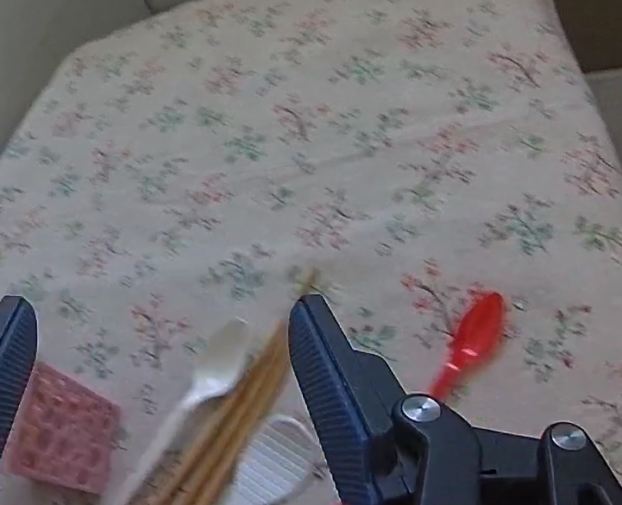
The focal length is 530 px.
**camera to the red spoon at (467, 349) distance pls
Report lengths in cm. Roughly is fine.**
31 cm.

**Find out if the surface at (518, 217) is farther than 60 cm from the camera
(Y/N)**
N.

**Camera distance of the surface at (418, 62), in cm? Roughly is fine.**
45 cm.

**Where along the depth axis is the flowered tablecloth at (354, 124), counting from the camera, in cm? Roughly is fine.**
43 cm.

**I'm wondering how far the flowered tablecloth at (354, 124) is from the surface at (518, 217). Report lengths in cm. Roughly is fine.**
16 cm.

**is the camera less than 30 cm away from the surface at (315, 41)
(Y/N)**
N.

